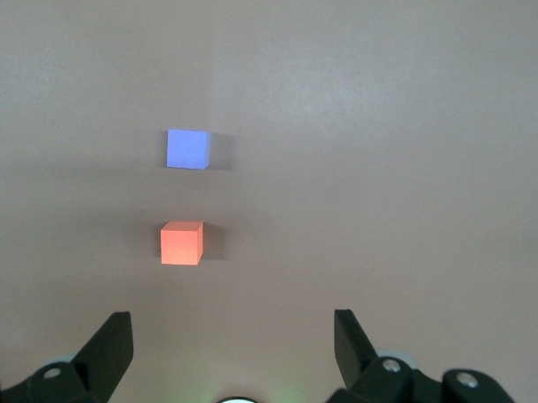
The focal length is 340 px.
What side-to-side motion aligns the claw with the purple block near [188, 149]?
Answer:
9.4 cm left, roughly.
Which way is the orange block near [182, 243] from the fingertips, left or right, and how far?
Answer:
11.0 cm left or so.
Tell me the along-axis distance from the gripper's tips to the purple block near [188, 149].
Answer:
Looks like 40.2 cm.
How much reach is still needed along the approach axis to get level with the orange block near [182, 243]?
Answer:
The orange block near [182, 243] is 41.3 cm ahead.
